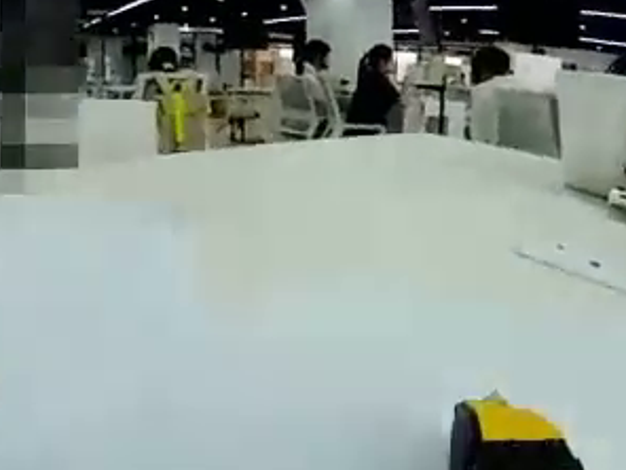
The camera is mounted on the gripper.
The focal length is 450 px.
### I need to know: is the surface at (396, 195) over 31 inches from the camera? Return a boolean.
False

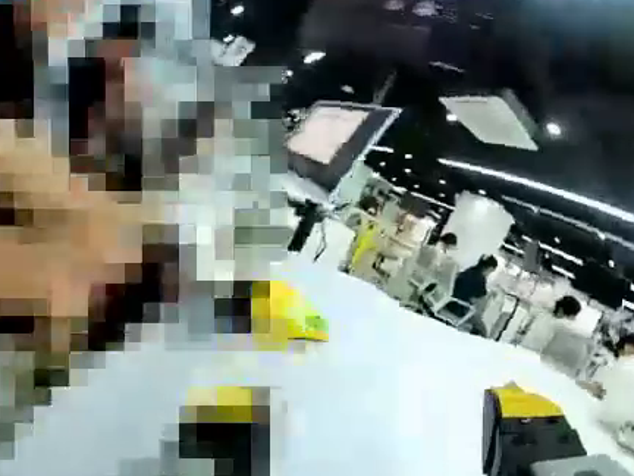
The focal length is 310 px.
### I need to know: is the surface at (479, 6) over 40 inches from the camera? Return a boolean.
False

